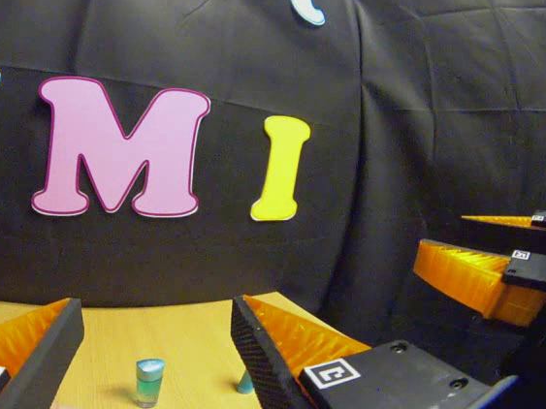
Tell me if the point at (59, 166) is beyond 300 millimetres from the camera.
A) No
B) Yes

B) Yes

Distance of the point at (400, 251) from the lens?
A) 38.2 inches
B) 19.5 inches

A) 38.2 inches

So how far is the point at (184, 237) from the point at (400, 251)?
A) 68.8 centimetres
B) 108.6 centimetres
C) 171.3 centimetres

A) 68.8 centimetres

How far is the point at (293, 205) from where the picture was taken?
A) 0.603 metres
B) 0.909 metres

B) 0.909 metres

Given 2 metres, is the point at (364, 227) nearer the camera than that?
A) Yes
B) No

A) Yes

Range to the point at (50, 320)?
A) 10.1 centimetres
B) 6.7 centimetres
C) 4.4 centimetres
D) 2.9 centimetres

A) 10.1 centimetres

